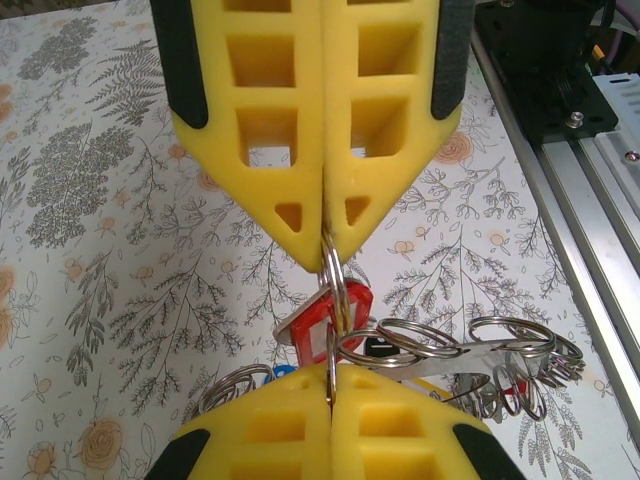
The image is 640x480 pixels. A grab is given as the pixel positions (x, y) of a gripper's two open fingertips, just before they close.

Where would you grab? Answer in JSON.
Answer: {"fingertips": [[205, 425], [268, 343]]}

